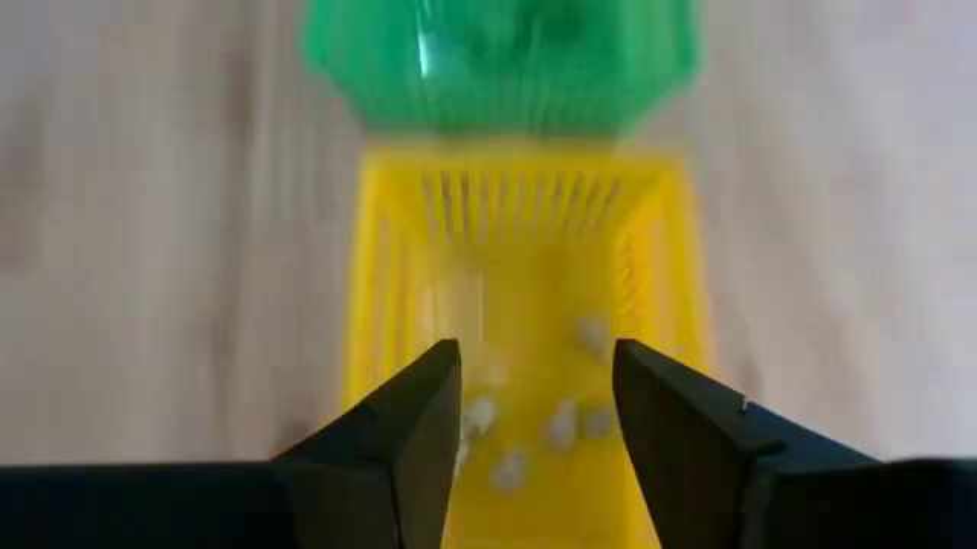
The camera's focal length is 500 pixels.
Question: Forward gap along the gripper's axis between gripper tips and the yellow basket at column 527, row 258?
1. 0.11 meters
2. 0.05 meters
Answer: 1.

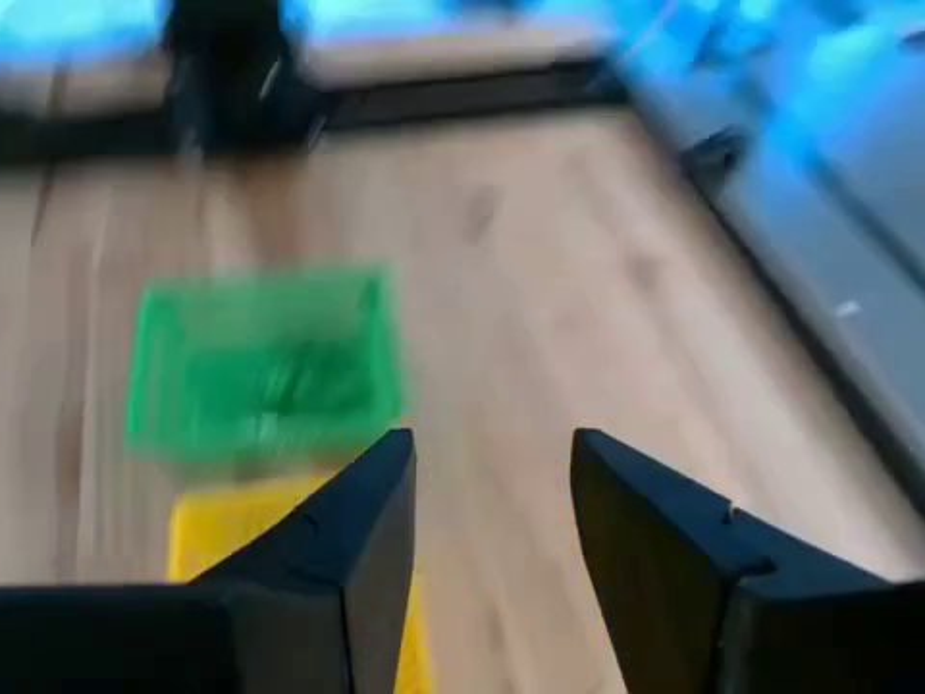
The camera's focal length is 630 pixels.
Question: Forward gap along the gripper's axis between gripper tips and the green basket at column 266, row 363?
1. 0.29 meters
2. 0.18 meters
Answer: 1.

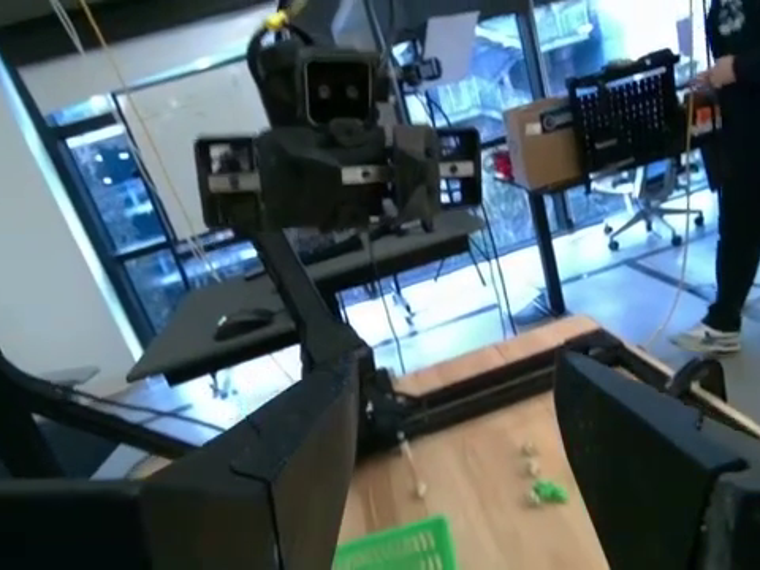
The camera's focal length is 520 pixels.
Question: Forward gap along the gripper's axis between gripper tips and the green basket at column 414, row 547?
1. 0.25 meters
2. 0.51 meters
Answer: 1.

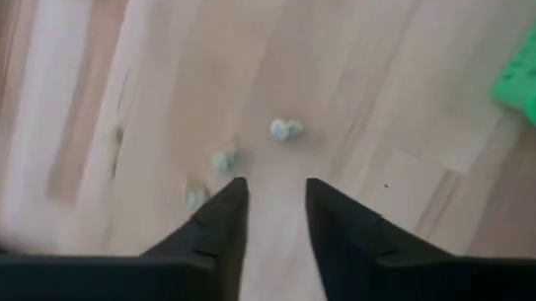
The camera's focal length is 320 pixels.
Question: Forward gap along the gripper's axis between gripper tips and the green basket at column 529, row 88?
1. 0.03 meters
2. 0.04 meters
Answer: 1.

